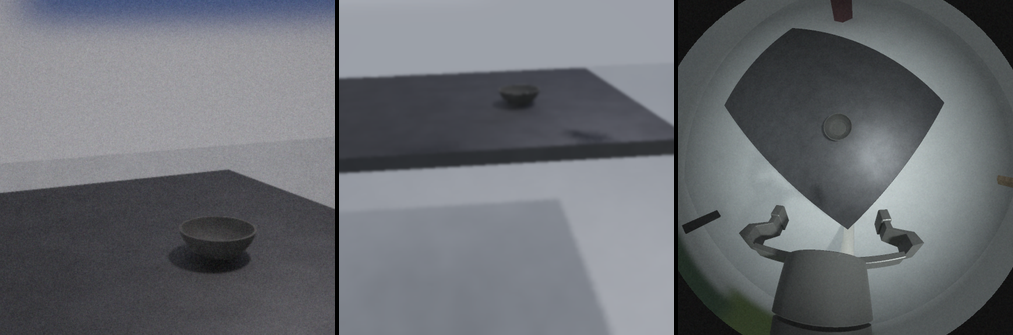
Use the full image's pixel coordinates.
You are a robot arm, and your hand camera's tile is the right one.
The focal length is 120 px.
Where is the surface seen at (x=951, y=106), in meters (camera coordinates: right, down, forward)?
(1.335, -0.774, 0.983)

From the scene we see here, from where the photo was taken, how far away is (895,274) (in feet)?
3.98

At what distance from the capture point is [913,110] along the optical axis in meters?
0.39

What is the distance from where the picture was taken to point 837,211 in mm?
435

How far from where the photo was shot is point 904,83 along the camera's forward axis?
0.38m

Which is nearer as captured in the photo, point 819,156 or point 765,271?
point 819,156

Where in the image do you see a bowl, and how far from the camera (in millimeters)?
(838, 126), 406 millimeters

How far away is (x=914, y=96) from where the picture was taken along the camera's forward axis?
1.242ft

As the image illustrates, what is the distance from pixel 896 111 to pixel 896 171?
0.22 m

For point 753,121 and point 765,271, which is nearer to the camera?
point 753,121

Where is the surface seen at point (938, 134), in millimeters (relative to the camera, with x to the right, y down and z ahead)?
(1026, -373, 1035)

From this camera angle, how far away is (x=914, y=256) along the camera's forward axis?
1.17m

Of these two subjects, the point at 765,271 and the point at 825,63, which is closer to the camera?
the point at 825,63

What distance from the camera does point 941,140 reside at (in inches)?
40.86

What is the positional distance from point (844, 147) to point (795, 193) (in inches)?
38.88

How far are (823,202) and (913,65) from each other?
5.853 ft

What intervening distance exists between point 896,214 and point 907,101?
3.605 feet

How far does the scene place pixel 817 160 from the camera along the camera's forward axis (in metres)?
0.42
